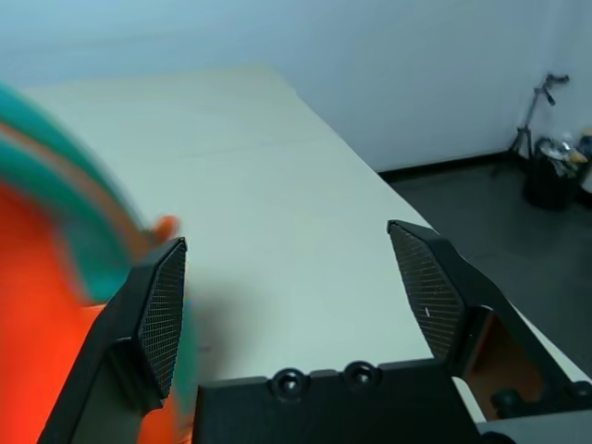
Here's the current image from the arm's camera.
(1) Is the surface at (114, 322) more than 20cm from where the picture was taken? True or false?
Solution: False
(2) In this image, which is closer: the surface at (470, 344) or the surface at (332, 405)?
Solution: The surface at (332, 405)
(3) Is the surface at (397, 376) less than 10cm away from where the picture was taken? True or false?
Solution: True
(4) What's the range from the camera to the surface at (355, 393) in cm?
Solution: About 6.4cm
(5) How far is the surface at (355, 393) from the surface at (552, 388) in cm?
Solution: About 3.7cm
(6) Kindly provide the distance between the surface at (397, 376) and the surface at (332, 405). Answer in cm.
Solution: About 1.3cm
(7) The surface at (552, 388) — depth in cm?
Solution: About 6.7cm
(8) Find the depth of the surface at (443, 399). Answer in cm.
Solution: About 6.2cm
